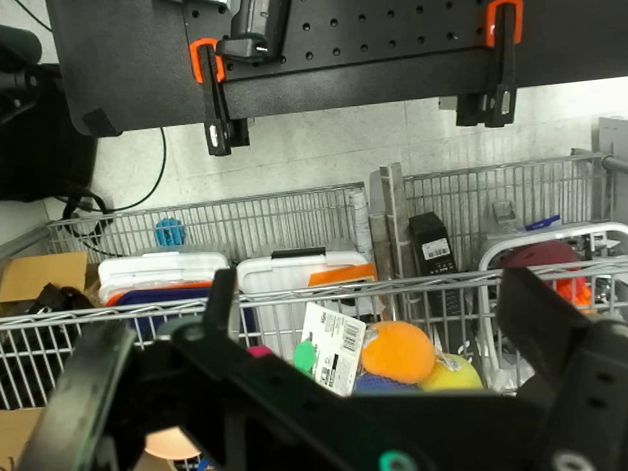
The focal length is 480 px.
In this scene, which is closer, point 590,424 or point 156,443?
point 590,424

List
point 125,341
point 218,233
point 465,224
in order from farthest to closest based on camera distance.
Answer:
1. point 218,233
2. point 465,224
3. point 125,341

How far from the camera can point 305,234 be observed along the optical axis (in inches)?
49.67

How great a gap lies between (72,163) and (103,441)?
122.2 centimetres

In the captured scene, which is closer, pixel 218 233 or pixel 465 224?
pixel 465 224

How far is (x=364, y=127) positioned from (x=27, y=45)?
0.867m

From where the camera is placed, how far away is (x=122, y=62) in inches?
18.29

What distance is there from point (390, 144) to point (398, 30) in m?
0.821

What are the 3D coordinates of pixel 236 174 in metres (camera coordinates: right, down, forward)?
(-0.209, -0.164, 1.278)

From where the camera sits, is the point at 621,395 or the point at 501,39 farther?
the point at 501,39

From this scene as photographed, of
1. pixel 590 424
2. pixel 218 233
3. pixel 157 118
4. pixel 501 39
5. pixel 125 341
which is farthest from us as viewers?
pixel 218 233

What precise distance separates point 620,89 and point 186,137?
1065mm

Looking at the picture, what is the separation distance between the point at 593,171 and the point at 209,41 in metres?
1.057

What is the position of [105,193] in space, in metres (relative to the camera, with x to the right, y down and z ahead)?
(-0.575, -0.117, 1.293)

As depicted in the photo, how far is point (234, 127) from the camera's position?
1.705 ft

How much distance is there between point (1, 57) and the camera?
401 millimetres

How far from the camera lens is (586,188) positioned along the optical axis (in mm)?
1195

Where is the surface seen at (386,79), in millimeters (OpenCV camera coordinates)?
(67, -146, 453)

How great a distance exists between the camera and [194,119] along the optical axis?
1.570 ft

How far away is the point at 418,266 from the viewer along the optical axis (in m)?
1.104

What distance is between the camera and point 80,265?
3.407ft

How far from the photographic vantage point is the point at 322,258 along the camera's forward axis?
3.322ft

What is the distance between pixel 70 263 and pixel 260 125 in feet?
1.861
